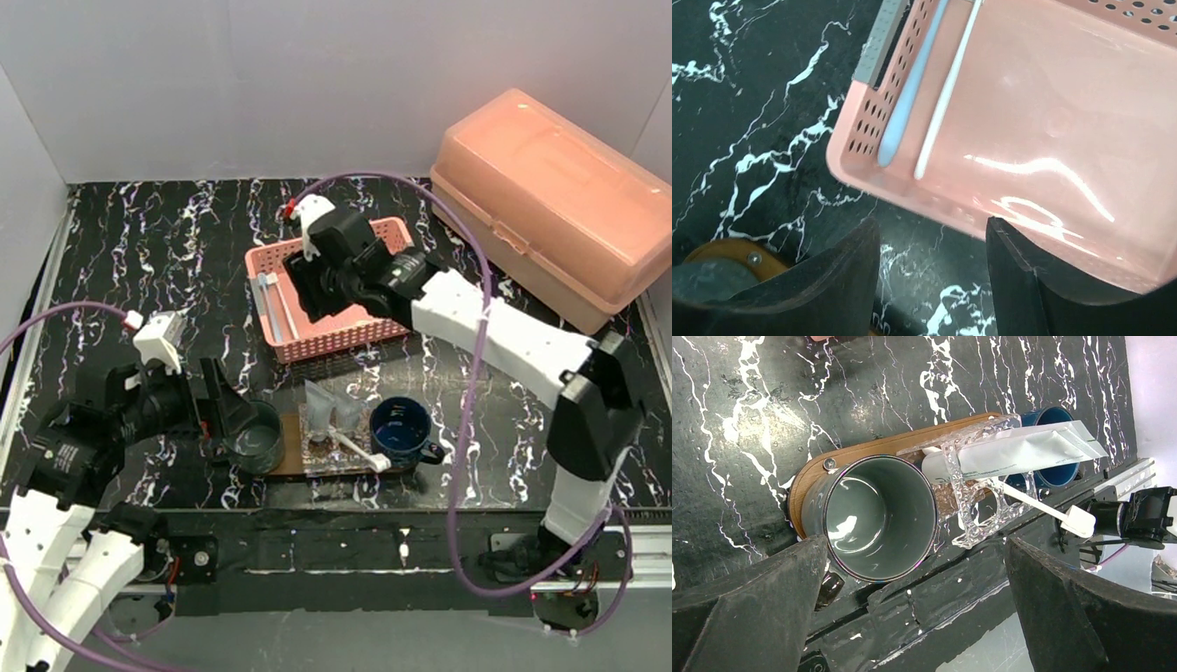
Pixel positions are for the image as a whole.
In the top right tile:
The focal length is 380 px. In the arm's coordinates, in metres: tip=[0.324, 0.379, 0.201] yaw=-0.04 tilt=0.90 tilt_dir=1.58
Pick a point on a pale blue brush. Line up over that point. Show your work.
Pale blue brush: pixel (914, 84)
Spot straight below the gripper: (933, 206)
Gap right in the image: about -0.020 m
Gap up in the image: about 0.097 m
Image right, in the arm's axes = (cos(yaw), sin(yaw)) = (cos(-0.04), sin(-0.04)) = (0.999, -0.040)
Image up, in the arm's axes = (-sin(yaw), cos(yaw)) = (0.040, 0.999)
Move = gap right * image right + gap up * image up = -0.020 * (0.999, -0.040) + 0.097 * (0.040, 0.999) = (-0.016, 0.098) m
Target = tip + move = (0.324, 0.379) + (-0.016, 0.098) = (0.308, 0.477) m
Length of the move = sqrt((-0.016)^2 + 0.098^2) = 0.099 m
Lined up already (within 0.02 m)? 0.099 >= 0.02, so no
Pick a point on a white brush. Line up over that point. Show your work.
White brush: pixel (947, 75)
Spot straight below the gripper: (933, 206)
Gap right in the image: about 0.008 m
Gap up in the image: about 0.105 m
Image right, in the arm's axes = (cos(yaw), sin(yaw)) = (cos(-0.04), sin(-0.04)) = (0.999, -0.040)
Image up, in the arm's axes = (-sin(yaw), cos(yaw)) = (0.040, 0.999)
Move = gap right * image right + gap up * image up = 0.008 * (0.999, -0.040) + 0.105 * (0.040, 0.999) = (0.012, 0.105) m
Target = tip + move = (0.324, 0.379) + (0.012, 0.105) = (0.336, 0.484) m
Length of the move = sqrt(0.012^2 + 0.105^2) = 0.106 m
Lined up already (within 0.02 m)? 0.106 >= 0.02, so no
